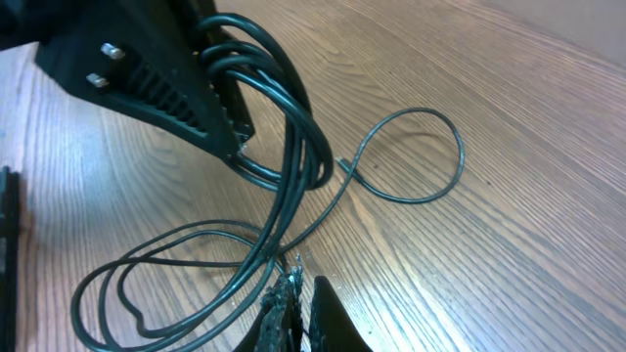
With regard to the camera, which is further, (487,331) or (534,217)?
(534,217)

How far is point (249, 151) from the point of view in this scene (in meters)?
0.40

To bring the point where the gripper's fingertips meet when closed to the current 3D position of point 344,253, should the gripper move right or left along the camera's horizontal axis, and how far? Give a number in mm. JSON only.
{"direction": "right", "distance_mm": 34}

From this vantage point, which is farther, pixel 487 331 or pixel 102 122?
pixel 102 122

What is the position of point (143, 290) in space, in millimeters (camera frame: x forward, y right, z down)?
(319, -169, 118)

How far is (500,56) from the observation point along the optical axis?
0.43 metres

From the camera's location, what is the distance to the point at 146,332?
0.968ft

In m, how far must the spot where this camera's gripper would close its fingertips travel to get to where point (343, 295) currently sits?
0.21

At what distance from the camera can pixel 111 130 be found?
46.2cm

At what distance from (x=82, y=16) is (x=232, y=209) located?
267 millimetres

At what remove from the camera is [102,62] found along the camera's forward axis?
0.12 meters

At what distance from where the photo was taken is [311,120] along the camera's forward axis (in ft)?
0.43

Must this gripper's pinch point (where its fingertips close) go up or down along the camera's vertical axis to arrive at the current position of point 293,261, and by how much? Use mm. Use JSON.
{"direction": "down", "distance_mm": 51}

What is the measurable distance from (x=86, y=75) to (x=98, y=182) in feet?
1.12

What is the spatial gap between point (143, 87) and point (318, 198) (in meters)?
0.24

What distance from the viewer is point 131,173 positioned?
40.8 cm

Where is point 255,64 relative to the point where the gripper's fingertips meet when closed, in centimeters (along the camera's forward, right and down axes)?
(2.8, -2.1, -7.8)

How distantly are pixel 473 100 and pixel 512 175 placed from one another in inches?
4.47

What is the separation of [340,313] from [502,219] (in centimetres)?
30.0

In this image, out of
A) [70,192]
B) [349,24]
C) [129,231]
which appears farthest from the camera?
[349,24]

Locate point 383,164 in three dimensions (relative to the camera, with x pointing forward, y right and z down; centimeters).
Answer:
(36.1, 8.4, -1.1)

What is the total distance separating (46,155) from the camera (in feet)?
1.48

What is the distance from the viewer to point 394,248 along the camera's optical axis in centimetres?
30.7

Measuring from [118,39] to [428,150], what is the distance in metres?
0.33

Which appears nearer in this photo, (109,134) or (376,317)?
(376,317)

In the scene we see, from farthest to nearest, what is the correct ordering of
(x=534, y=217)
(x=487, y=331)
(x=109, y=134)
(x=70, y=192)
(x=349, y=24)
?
(x=349, y=24), (x=109, y=134), (x=70, y=192), (x=534, y=217), (x=487, y=331)

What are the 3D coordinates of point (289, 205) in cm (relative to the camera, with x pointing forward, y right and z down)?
(16.2, -1.1, 1.6)
